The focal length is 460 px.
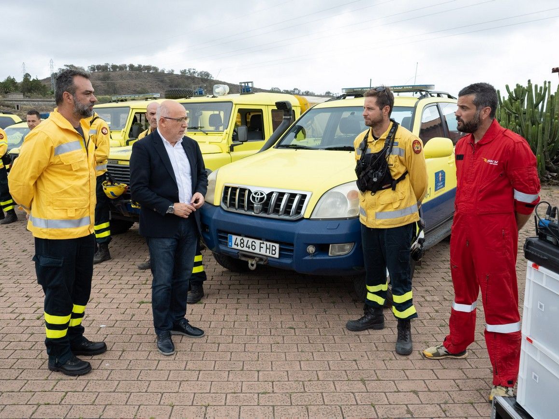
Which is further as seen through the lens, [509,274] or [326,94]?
[326,94]

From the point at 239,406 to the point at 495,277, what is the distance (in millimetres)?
1899

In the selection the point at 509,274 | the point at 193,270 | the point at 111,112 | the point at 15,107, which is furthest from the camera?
the point at 15,107

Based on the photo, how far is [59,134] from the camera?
3175 mm

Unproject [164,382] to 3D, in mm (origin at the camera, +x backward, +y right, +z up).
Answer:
(-3323, -837, -1252)

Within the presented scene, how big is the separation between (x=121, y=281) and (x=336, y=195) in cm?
290

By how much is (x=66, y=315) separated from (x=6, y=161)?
20.6 ft

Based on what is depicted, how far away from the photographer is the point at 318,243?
3.89 m

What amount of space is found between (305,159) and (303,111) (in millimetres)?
3297

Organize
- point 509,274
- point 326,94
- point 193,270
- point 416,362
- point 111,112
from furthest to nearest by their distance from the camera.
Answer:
1. point 326,94
2. point 111,112
3. point 193,270
4. point 416,362
5. point 509,274

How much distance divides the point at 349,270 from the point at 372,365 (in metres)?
0.81

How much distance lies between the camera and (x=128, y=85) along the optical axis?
57.2m

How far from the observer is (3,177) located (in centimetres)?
835

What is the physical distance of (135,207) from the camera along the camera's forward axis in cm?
575

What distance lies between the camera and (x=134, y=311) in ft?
14.9

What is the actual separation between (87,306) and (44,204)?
5.95 ft

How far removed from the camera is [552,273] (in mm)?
2284

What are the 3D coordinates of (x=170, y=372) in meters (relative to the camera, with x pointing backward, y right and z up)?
(-3.44, -0.82, -1.23)

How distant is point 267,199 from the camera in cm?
417

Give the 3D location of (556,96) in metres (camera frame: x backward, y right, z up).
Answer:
(-11.92, 7.04, 2.87)

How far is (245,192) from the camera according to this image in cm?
430

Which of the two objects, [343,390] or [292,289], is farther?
[292,289]

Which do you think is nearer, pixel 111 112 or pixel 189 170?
pixel 189 170
